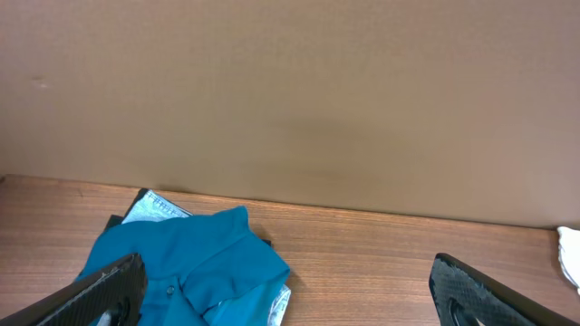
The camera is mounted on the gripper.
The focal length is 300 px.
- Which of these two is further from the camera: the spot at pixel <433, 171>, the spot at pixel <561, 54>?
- The spot at pixel <433, 171>.
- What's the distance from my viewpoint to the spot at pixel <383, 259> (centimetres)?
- 56.8 cm.
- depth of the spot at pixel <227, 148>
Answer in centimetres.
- 47.4 cm.
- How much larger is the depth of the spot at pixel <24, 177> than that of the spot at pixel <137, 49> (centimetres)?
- 22.4 cm.
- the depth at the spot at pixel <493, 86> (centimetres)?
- 36.7 cm.
